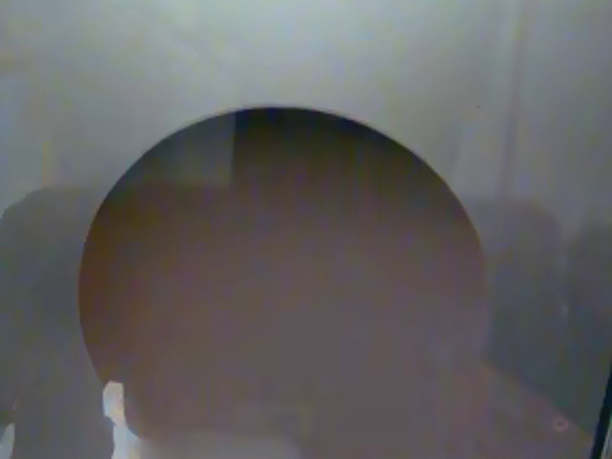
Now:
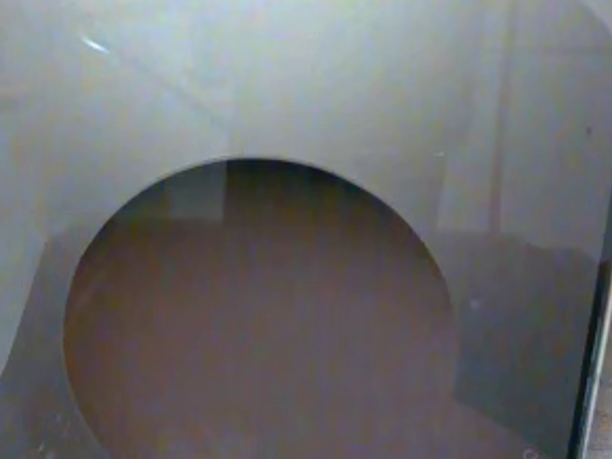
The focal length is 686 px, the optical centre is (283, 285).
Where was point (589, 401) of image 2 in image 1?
out of view
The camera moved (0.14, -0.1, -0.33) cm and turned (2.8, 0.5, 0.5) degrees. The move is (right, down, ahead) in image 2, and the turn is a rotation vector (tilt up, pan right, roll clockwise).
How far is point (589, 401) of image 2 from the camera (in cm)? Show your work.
Same point in image 1: out of view, so can't triangulate
Depth ≈ 8.7 cm
